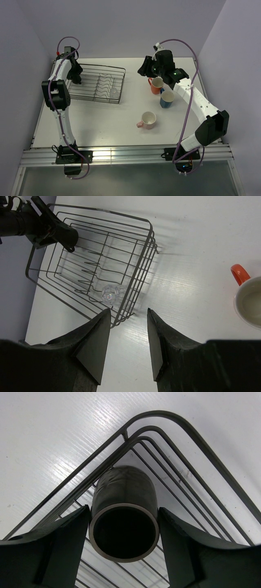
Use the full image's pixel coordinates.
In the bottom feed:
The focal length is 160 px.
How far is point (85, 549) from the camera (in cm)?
24.0
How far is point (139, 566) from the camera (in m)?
0.252
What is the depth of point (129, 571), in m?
0.256
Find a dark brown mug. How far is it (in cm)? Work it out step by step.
Position in the image: (124, 494)
Opposite edges: (91, 513), (157, 513)
Span in the image = 157 - 91 = 66 px
True span ≈ 4.5 cm
Distance from the camera = focal length × true span / span in the image = 160 × 4.5 / 66 = 10.9 cm
